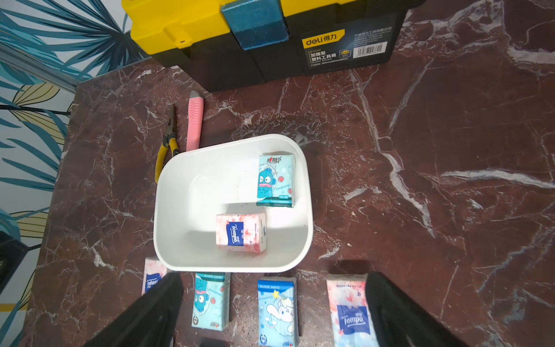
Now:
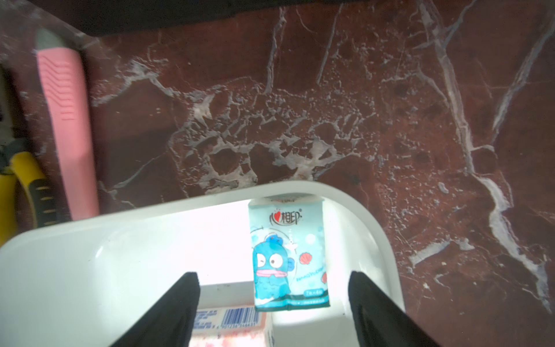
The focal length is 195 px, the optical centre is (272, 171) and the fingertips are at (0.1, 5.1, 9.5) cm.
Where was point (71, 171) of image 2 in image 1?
[190, 145]
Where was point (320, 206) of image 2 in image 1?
[291, 157]
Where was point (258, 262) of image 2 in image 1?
[260, 180]
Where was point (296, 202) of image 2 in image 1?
[280, 154]
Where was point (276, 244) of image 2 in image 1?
[268, 172]
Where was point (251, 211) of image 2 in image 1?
[260, 158]
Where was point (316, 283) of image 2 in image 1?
[285, 192]
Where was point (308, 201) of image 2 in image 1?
[285, 154]
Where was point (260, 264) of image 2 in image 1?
[260, 180]
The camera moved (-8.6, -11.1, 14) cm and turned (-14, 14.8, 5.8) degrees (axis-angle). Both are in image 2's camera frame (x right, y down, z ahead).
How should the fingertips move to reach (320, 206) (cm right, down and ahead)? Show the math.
Match in image 1: (291, 157)
Lens distortion: small
Without the rotation = (291, 157) rotated by (14, -14.8, -5.8) degrees = (236, 107)
Disparity in y = 107 − 206 = -99 px
Pixels from centre = 107 − 171 = -64 px
Depth = (focal length × move down − pixels from centre × move ahead) / disparity = (195 × (-11.1) − (-64) × 14) / (-99) = (-2164.5 − (-896)) / (-99) = -1268.5 / (-99) = 12.8 cm
Right of the camera = (x − centre x) × depth / focal length = (320 − 272) × 12.8 / 195 = 3.2 cm
Down from the camera = (y − centre y) × depth / focal length = (206 − 171) × 12.8 / 195 = 2.3 cm
Offset = (right, down, depth) − fingertips = (3.2, 2.3, 12.8) − (0.1, 5.1, 9.5) = (3.1, -2.8, 3.3) cm
Is that point where the fingertips would close? no
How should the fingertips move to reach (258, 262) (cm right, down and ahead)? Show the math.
Match in image 1: (260, 180)
Lens distortion: small
Without the rotation = (260, 180) rotated by (14, -14.8, -5.8) degrees = (205, 135)
Disparity in y = 135 − 262 = -127 px
Pixels from centre = 135 − 171 = -36 px
Depth = (focal length × move down − pixels from centre × move ahead) / disparity = (195 × (-11.1) − (-36) × 14) / (-127) = (-2164.5 − (-504)) / (-127) = -1660.5 / (-127) = 13.1 cm
Right of the camera ≈ -1.0 cm
Down from the camera ≈ 5.7 cm
Offset = (right, down, depth) − fingertips = (-1.0, 5.7, 13.1) − (0.1, 5.1, 9.5) = (-1.1, 0.6, 3.6) cm
Is that point where the fingertips would close? no
